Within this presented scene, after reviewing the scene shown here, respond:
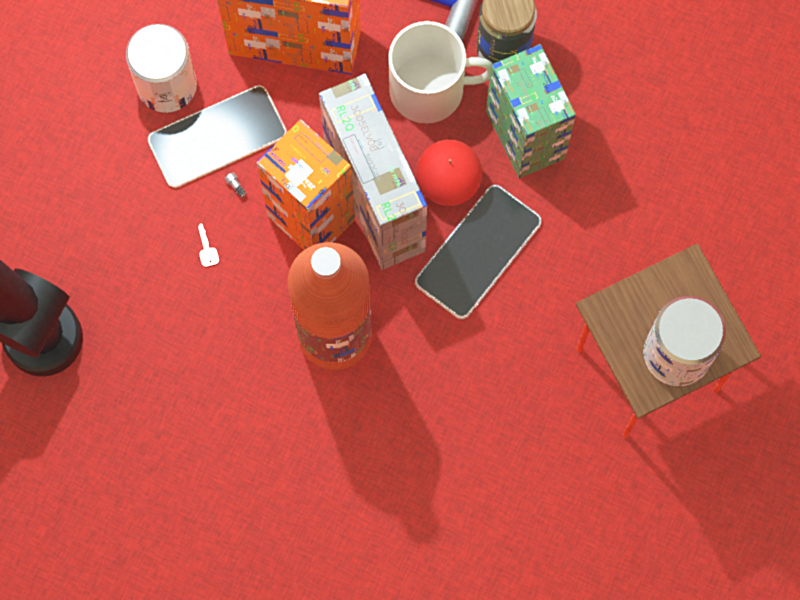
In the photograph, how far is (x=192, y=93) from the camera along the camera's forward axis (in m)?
2.50

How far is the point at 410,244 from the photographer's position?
2.40m

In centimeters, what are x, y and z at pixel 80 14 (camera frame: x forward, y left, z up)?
(254.1, 39.7, 35.4)

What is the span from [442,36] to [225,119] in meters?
0.28

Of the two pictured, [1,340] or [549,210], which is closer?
[1,340]

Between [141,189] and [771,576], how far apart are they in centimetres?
87.7

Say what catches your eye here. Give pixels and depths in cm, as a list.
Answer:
- can (161, 67): 240.5 cm

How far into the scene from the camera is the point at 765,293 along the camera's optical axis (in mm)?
2448

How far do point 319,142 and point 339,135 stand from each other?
0.03 meters

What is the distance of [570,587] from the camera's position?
2357 millimetres

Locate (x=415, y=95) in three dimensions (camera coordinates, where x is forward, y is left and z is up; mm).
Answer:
(2418, -18, 241)

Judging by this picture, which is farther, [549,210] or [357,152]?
[549,210]

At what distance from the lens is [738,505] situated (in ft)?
7.82

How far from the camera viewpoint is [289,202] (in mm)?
2309

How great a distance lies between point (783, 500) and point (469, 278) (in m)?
0.45

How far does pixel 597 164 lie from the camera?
2.49m

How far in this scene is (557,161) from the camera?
2.49m

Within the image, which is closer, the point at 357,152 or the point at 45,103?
the point at 357,152
